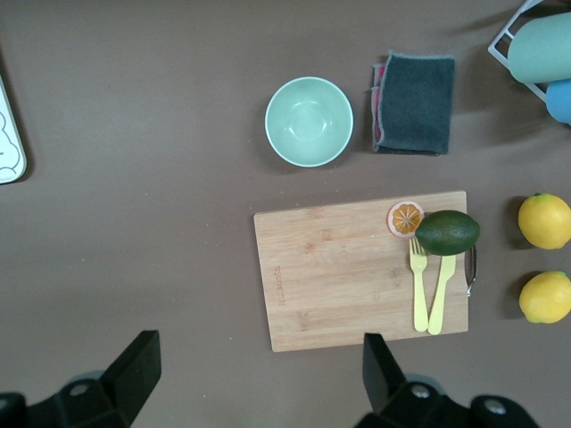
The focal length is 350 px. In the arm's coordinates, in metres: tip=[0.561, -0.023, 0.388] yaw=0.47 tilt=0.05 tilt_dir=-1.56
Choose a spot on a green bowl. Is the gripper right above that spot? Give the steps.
Green bowl: pixel (308, 113)
Spot straight below the gripper: (283, 215)
Offset right in the picture ≈ 0.040 m
Offset up in the picture ≈ 0.151 m
Picture right, in the arm's axes = (cos(yaw), sin(yaw)) = (cos(0.47), sin(0.47)) = (0.892, 0.453)
Picture up, in the arm's axes = (-sin(yaw), cos(yaw)) = (-0.453, 0.892)
Move = offset right × picture right + offset up × picture up = 0.040 × (0.892, 0.453) + 0.151 × (-0.453, 0.892) = (-0.033, 0.153) m
Goal = tip + move = (0.561, -0.023) + (-0.033, 0.153) = (0.528, 0.130) m
Length of the move = √((-0.033)² + 0.153²) = 0.157 m
Lined up (within 0.02 m)? 0.157 ≥ 0.02, so no
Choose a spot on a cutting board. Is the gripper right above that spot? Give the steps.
Cutting board: pixel (337, 274)
Spot straight below the gripper: (283, 215)
Offset right in the picture ≈ 0.085 m
Offset up in the picture ≈ -0.097 m
Picture right, in the arm's axes = (cos(yaw), sin(yaw)) = (cos(0.47), sin(0.47)) = (0.892, 0.453)
Picture up, in the arm's axes = (-sin(yaw), cos(yaw)) = (-0.453, 0.892)
Move = offset right × picture right + offset up × picture up = 0.085 × (0.892, 0.453) + (-0.097) × (-0.453, 0.892) = (0.120, -0.048) m
Goal = tip + move = (0.561, -0.023) + (0.120, -0.048) = (0.681, -0.071) m
Length of the move = √(0.120² + (-0.048)²) = 0.129 m
Lined up (within 0.02 m)? 0.129 ≥ 0.02, so no
